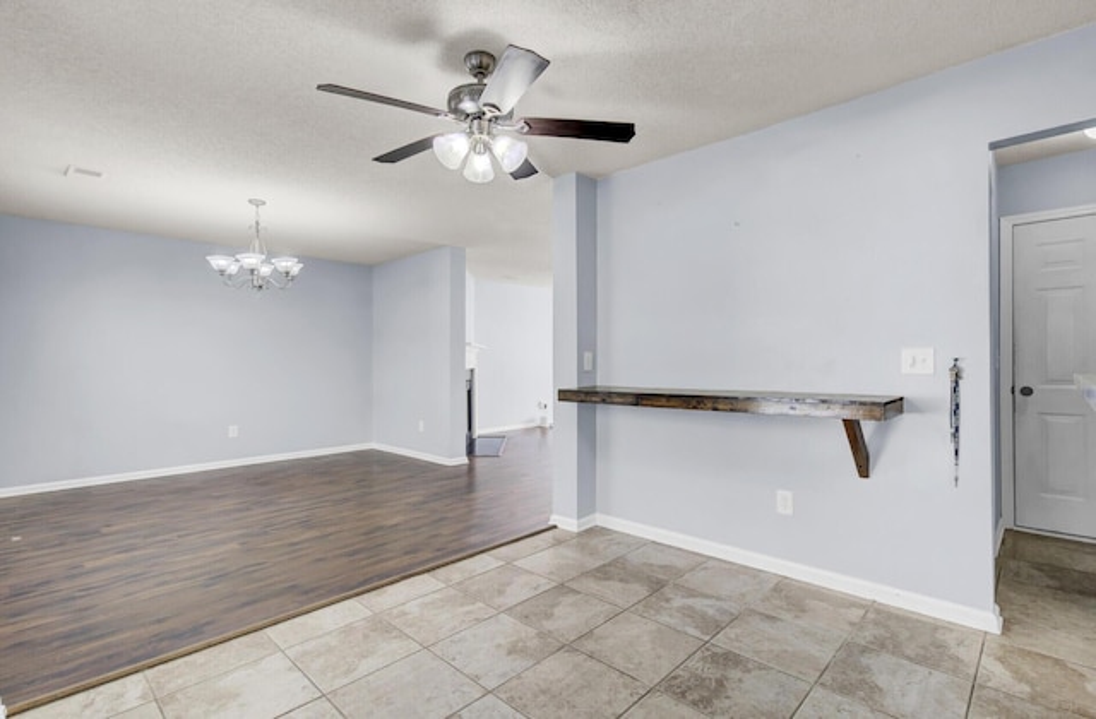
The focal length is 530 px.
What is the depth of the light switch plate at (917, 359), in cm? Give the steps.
Edge pixels: (900, 361), (934, 361)
True size ≈ 15.3 cm
Size in the image = 934 - 900 = 34 px
Distance from the camera = focal length × true size / size in the image = 530 × 15.3 / 34 = 238.5 cm
